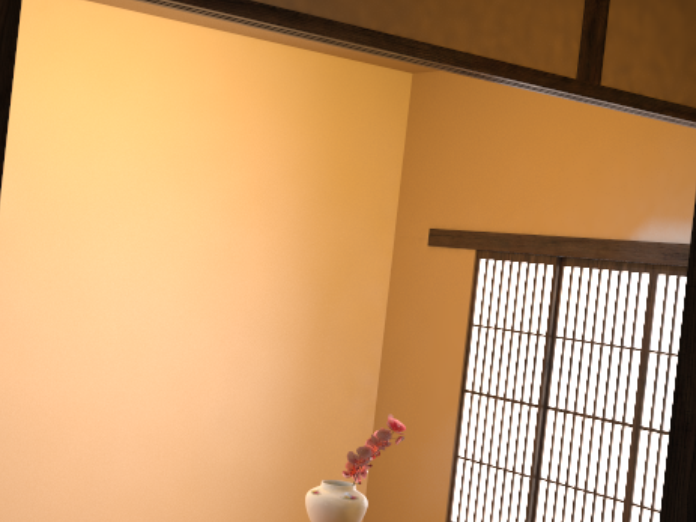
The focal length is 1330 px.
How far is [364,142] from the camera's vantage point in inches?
320

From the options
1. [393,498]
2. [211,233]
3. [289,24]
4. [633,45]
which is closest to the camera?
[289,24]

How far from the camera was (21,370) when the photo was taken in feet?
22.9

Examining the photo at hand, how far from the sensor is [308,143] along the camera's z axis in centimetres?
790

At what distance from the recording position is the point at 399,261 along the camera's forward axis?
8.23 m

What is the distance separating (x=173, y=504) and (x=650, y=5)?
14.1 feet

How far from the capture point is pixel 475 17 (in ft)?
13.2

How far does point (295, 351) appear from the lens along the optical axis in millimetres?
7925

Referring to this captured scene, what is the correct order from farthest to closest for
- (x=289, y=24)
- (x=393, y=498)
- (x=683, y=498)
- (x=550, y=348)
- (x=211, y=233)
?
(x=393, y=498) → (x=211, y=233) → (x=550, y=348) → (x=289, y=24) → (x=683, y=498)

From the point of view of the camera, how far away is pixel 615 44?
4.36 metres

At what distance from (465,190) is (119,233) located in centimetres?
201

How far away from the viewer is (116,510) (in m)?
7.33

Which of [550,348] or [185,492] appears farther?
[185,492]

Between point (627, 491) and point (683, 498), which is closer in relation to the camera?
point (683, 498)

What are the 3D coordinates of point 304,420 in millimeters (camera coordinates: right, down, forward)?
(-261, 957, 7994)

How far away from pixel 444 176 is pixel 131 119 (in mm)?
1893

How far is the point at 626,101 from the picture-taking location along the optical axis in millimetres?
4394

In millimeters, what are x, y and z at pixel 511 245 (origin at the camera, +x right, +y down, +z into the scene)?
(908, -83, 7366)

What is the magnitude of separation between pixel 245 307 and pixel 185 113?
1167mm

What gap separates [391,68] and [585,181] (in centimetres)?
175

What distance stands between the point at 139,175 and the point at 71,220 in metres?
0.46

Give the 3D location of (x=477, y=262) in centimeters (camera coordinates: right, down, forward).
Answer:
(74, 1, 763)
